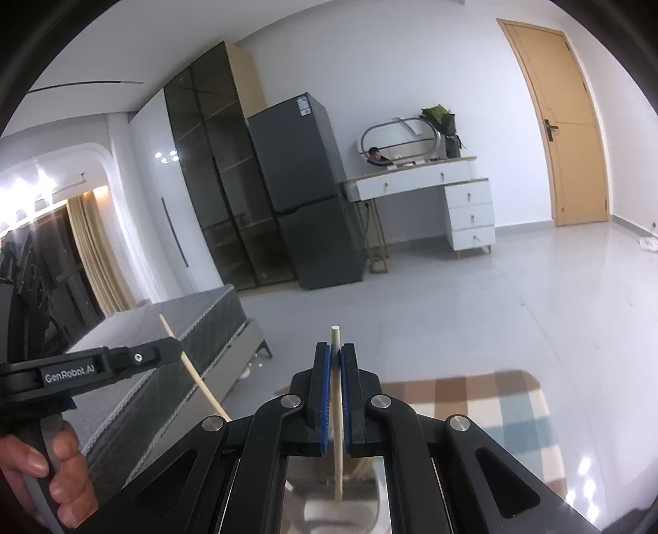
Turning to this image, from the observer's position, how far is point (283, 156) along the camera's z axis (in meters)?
1.491

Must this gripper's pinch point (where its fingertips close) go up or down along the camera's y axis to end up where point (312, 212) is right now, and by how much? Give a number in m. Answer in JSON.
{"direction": "up", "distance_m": 0.515}

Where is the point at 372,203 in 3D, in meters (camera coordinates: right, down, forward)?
(0.295, -0.655, 1.952)

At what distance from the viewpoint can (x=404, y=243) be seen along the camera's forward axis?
7.010ft

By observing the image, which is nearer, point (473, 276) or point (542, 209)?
point (473, 276)

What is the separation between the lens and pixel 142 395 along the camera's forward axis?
554 millimetres

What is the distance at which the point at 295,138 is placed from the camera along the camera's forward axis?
1.422 m

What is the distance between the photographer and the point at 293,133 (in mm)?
1407

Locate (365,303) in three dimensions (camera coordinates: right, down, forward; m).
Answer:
(0.179, 0.112, 1.522)

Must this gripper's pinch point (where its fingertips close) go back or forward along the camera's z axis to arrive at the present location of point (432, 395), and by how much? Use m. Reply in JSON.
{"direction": "forward", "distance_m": 0.290}

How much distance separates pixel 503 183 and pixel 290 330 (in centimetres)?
205.1

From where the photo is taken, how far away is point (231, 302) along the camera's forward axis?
107.7cm

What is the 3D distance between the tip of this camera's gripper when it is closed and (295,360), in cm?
114.1

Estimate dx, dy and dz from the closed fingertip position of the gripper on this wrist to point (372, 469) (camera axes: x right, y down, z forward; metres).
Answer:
(0.033, 0.135, 0.059)

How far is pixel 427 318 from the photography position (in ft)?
3.958

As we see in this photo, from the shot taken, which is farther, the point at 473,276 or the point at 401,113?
the point at 401,113

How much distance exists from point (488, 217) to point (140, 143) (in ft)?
10.498

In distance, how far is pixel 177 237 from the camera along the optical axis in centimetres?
209.1

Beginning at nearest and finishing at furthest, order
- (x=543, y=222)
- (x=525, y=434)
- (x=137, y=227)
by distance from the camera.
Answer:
(x=525, y=434) < (x=543, y=222) < (x=137, y=227)

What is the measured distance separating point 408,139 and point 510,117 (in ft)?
3.186

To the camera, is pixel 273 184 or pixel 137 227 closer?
pixel 273 184

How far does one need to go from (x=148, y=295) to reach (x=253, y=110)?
218.8 centimetres

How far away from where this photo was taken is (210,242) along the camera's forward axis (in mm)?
2034

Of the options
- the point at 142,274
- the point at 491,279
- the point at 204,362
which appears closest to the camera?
the point at 204,362

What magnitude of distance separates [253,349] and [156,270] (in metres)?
1.839

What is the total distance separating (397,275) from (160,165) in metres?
2.363

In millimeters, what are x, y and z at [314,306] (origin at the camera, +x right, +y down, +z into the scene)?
(-138, 142, 1678)
